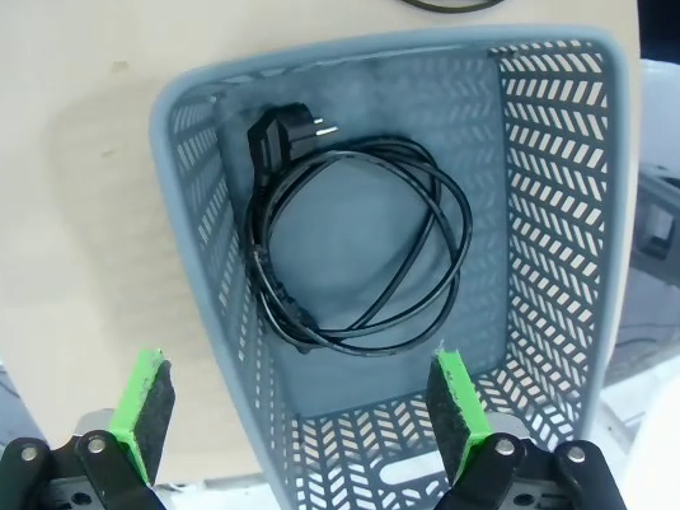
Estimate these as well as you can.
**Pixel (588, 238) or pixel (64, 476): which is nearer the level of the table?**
Pixel (588, 238) is lower.

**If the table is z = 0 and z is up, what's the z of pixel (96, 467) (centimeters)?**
It's 24.3cm up.

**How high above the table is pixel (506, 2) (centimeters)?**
Its height is 0.0cm.

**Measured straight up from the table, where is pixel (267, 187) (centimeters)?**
It's 2.9cm up.

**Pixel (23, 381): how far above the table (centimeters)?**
Its height is 0.0cm.

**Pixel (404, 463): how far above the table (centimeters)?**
Its height is 7.5cm.

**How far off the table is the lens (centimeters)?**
The camera is at 30.7cm.

